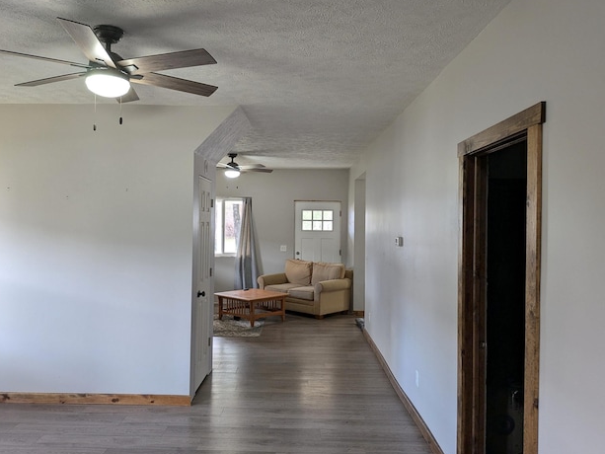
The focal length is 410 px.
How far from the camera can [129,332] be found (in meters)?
3.55

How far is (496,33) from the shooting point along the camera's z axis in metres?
1.99

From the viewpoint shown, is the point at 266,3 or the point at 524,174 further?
the point at 524,174

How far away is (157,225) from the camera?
3.58 metres

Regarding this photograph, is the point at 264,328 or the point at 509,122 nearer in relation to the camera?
the point at 509,122

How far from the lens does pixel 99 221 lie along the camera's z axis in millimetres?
3582

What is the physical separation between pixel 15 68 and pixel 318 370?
12.3ft

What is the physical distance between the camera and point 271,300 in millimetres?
6764

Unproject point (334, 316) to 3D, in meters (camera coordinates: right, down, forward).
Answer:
(0.53, 1.52, 7.07)

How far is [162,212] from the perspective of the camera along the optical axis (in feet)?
11.7

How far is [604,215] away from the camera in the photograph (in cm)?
128

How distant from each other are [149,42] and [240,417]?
2795 millimetres

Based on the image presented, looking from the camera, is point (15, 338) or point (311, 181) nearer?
point (15, 338)

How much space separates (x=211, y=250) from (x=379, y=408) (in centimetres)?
223

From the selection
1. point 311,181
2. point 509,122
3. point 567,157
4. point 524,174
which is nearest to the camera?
point 567,157

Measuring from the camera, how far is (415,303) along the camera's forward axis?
326cm

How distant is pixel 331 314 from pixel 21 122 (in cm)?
517

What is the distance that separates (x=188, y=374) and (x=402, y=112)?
9.76 feet

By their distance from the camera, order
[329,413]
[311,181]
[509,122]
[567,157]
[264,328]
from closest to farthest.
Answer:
[567,157] < [509,122] < [329,413] < [264,328] < [311,181]

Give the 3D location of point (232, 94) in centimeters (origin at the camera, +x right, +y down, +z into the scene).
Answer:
(-56, -105, 327)

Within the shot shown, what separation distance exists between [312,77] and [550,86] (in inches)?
65.4

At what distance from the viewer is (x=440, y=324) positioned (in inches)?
107

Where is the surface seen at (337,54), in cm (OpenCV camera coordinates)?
(21, -104, 248)
